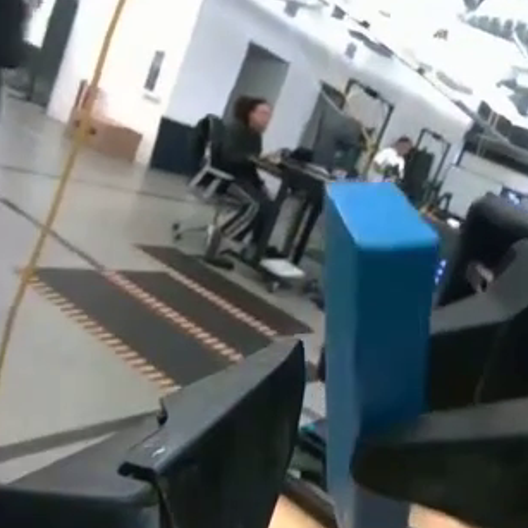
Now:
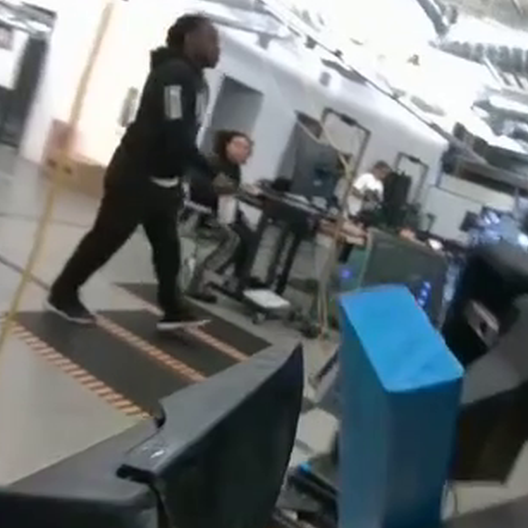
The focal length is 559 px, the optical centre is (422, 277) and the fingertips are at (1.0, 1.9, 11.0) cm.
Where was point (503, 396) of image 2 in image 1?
[488, 328]
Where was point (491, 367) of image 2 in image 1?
[478, 302]
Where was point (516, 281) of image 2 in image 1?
[514, 229]
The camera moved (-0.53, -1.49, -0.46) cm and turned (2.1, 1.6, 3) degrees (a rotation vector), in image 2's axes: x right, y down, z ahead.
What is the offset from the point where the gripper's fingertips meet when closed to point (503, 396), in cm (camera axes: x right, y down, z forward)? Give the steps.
Same point in image 1: (488, 328)
Lens distortion: small
Corrected for the turn = (488, 328) rotated by (-2.1, -1.6, -3) degrees = (476, 345)
Shift in y = 345 - 396 = -51 px
Pixels from centre = 345 - 277 = 68 px
Depth = (focal length * move down - pixels from centre * move ahead) / shift = (559 * (-1.49) - 68 * (-0.46)) / (-51) = (-832.91 - (-31.28)) / (-51) = -801.63 / (-51) = 15.7 cm
Right of the camera = (x - centre x) * depth / focal length = (503 - 422) * 15.7 / 559 = 2.3 cm
Down from the camera = (y - centre y) * depth / focal length = (396 - 277) * 15.7 / 559 = 3.3 cm
From the fingertips = (right, down, depth) - fingertips = (2.3, 3.3, 15.7) - (1.0, 1.9, 11.0) = (1.3, 1.4, 4.7) cm
If I closed now, would that point be between the fingertips? no
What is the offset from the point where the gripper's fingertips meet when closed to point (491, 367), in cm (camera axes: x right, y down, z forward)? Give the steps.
Same point in image 1: (478, 302)
Lens distortion: small
Corrected for the turn = (478, 302) rotated by (-2.1, -1.6, -3) degrees = (464, 320)
Shift in y = 320 - 367 = -47 px
Pixels from centre = 320 - 277 = 43 px
Depth = (focal length * move down - pixels from centre * move ahead) / shift = (559 * (-1.49) - 43 * (-0.46)) / (-47) = (-832.91 - (-19.78)) / (-47) = -813.13 / (-47) = 17.3 cm
Right of the camera = (x - centre x) * depth / focal length = (491 - 422) * 17.3 / 559 = 2.1 cm
Down from the camera = (y - centre y) * depth / focal length = (367 - 277) * 17.3 / 559 = 2.8 cm
From the fingertips = (right, down, depth) - fingertips = (2.1, 2.8, 17.3) - (1.0, 1.9, 11.0) = (1.1, 0.9, 6.3) cm
If I closed now, would that point be between the fingertips? no
